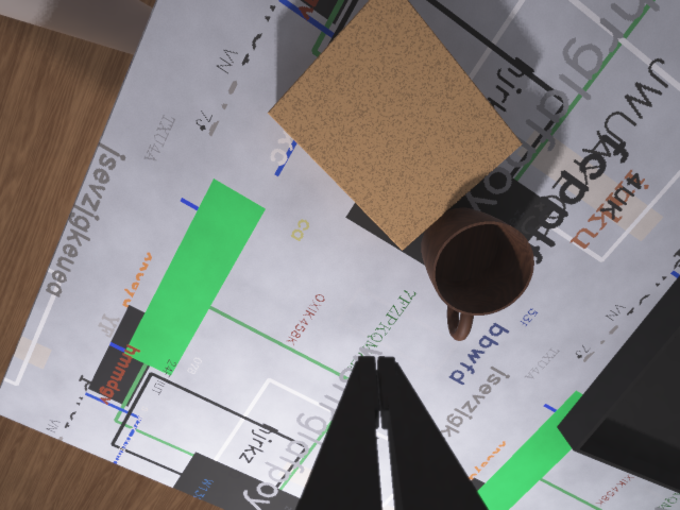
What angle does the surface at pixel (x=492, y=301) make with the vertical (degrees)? 1°
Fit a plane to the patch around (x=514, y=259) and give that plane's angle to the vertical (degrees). 3°
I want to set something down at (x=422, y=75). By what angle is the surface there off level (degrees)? 0°
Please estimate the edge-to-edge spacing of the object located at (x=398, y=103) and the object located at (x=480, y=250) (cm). 0.8 centimeters
